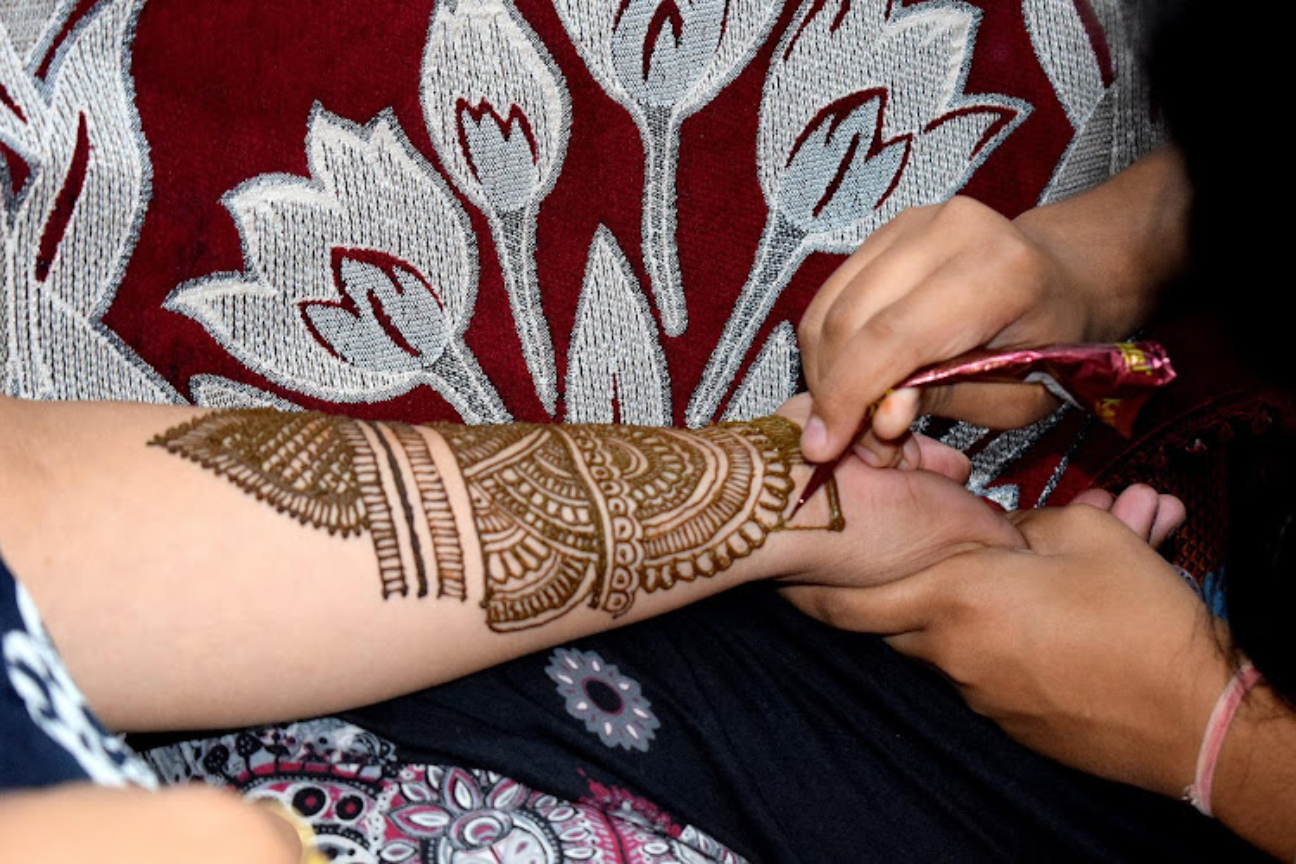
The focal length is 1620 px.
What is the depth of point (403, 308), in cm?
60.9
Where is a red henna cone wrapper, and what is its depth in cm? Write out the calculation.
Position in the image: (1061, 374)
Edge pixels: (816, 467), (1168, 360)
Size in pixels = sqrt((1168 - 816)^2 + (467 - 360)^2) = 368 px
Actual size: about 12.7 cm
Depth = focal length * actual size / size in pixels = 1620 * 12.7 / 368 = 55.9 cm
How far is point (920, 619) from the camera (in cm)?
58.7
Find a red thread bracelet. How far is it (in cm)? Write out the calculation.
Position in the image: (1219, 735)
Edge pixels: (1193, 806), (1248, 660)
Size in pixels = sqrt((1248 - 1193)^2 + (806 - 660)^2) = 156 px
Actual size: about 5.2 cm
Depth = focal length * actual size / size in pixels = 1620 * 5.2 / 156 = 54.0 cm
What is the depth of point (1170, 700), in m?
0.554
